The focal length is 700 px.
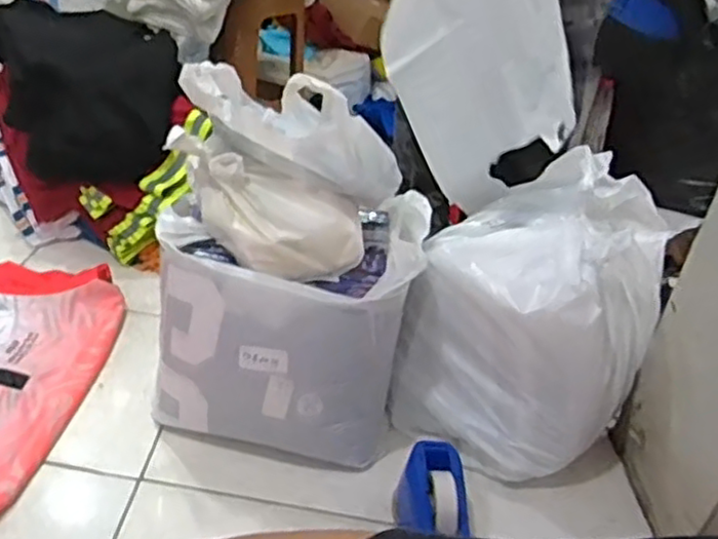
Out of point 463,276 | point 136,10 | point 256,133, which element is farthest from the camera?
point 136,10

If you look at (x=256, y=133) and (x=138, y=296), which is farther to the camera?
(x=138, y=296)

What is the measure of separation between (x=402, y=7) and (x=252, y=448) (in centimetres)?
73.3

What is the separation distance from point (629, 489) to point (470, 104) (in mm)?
636

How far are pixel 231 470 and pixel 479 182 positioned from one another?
0.645 m

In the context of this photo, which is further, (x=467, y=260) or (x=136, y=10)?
(x=136, y=10)

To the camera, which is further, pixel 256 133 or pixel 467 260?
pixel 467 260

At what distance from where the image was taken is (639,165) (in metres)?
2.204

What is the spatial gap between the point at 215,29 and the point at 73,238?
62.9cm

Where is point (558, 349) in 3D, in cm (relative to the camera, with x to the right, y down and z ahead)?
(24.2, 10.1, 90.2)

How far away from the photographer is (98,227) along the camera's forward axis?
1.325m

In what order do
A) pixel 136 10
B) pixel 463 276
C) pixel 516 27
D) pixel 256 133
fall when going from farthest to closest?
pixel 136 10 > pixel 516 27 > pixel 463 276 > pixel 256 133

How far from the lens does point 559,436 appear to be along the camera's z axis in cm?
97.3

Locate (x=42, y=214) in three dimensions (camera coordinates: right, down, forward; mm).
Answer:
(-637, -112, 1340)

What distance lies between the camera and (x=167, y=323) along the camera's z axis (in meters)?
0.900

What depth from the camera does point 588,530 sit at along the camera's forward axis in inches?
36.05

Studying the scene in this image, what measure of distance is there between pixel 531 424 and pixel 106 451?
22.98 inches

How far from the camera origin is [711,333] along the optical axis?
905 mm

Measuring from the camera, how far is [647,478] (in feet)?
3.342

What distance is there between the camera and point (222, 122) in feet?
2.833

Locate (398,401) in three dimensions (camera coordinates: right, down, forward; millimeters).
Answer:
(55, 196, 1035)

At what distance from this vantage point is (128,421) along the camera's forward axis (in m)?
0.979

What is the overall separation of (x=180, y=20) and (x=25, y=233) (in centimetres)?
65.6
